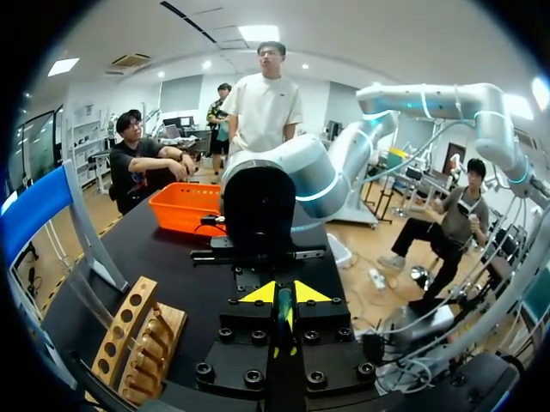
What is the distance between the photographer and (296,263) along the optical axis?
181 millimetres

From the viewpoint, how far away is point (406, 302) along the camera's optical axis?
1133 millimetres

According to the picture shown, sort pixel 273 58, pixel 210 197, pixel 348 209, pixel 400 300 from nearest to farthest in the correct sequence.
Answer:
1. pixel 210 197
2. pixel 273 58
3. pixel 400 300
4. pixel 348 209

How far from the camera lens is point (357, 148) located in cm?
39.3

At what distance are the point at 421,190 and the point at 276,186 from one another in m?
5.38

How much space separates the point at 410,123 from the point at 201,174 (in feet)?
20.25

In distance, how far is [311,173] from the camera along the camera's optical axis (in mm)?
312

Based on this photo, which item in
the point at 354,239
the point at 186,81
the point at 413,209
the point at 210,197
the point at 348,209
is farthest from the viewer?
the point at 186,81

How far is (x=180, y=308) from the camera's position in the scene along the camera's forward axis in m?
0.26

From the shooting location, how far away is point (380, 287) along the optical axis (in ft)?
4.13

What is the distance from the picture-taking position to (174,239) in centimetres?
41.8

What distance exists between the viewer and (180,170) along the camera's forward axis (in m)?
0.97

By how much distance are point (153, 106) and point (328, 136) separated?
5.62m

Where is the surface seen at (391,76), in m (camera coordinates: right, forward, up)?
(2.200, 2.417, 2.824)

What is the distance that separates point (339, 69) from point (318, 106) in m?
1.55

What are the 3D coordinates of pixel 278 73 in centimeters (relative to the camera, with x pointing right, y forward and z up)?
(-3.9, 97.1, 96.8)

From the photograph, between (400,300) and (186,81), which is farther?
(186,81)

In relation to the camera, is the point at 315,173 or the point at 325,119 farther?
the point at 325,119

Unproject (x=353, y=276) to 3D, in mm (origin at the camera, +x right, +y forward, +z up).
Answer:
(582, 1380, -517)

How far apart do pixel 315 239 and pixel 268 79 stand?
1.13 metres

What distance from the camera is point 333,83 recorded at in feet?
13.27

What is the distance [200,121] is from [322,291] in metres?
5.70

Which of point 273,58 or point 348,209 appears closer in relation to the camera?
point 273,58
